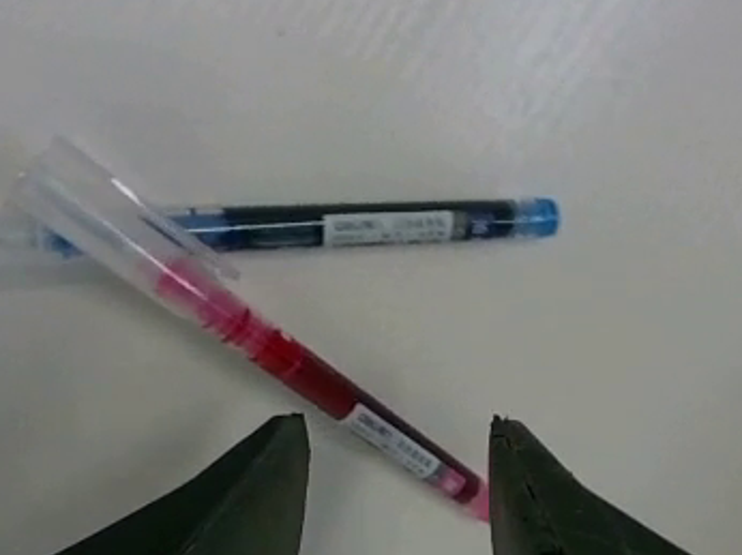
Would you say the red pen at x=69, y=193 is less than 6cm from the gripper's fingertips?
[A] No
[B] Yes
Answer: A
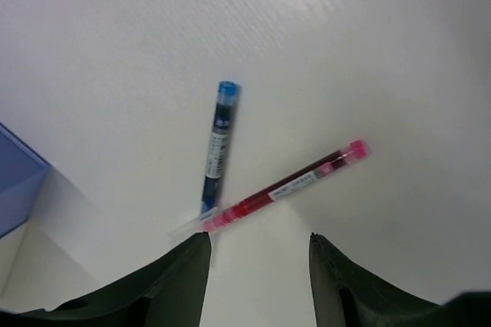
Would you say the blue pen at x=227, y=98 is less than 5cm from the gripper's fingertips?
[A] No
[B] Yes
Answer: A
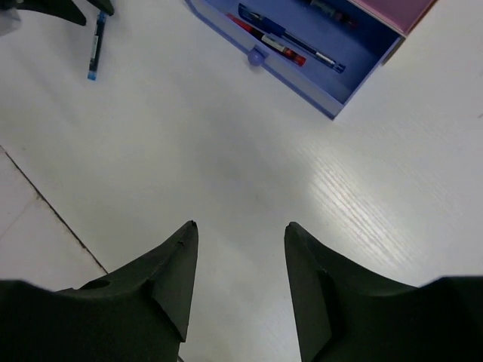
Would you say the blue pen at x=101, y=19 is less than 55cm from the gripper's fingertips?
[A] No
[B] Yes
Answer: B
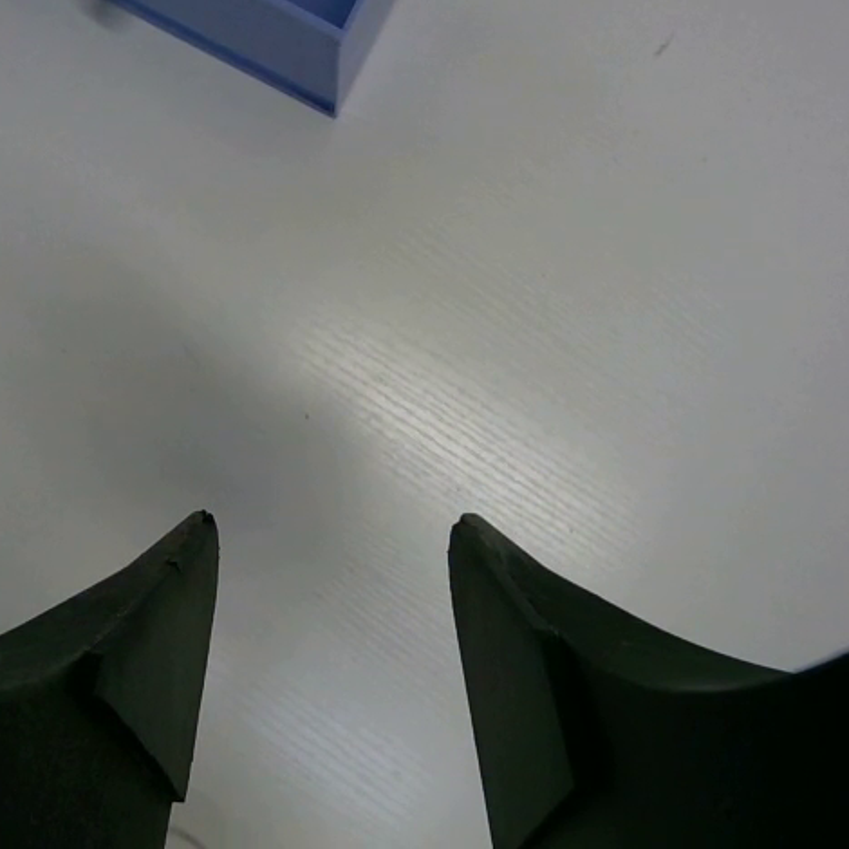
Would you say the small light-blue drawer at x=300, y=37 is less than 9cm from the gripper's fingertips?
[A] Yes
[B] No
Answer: B
